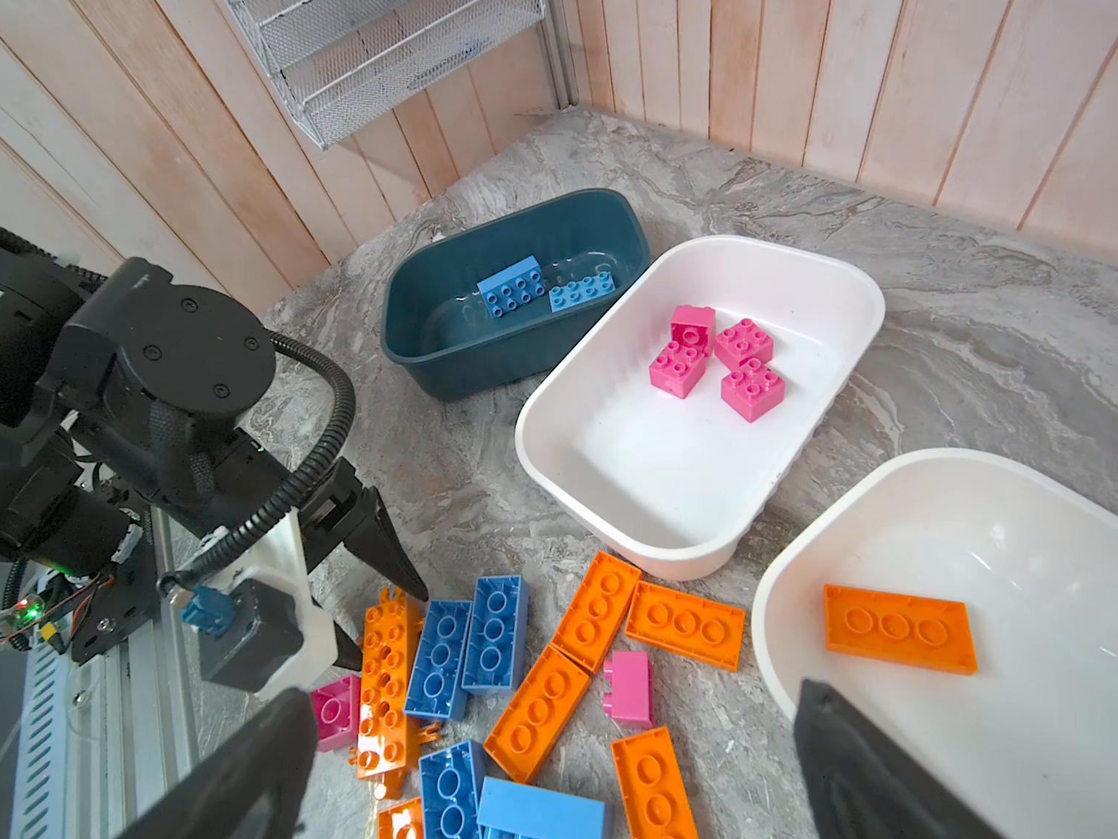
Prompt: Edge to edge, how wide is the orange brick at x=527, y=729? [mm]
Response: 33 millimetres

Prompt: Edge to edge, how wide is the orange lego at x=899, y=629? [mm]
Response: 34 millimetres

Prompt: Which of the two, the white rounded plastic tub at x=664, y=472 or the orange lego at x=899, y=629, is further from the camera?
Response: The white rounded plastic tub

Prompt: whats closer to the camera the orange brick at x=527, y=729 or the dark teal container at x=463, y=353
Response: The orange brick

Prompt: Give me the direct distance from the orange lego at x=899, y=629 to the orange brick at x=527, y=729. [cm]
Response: 20.6 centimetres

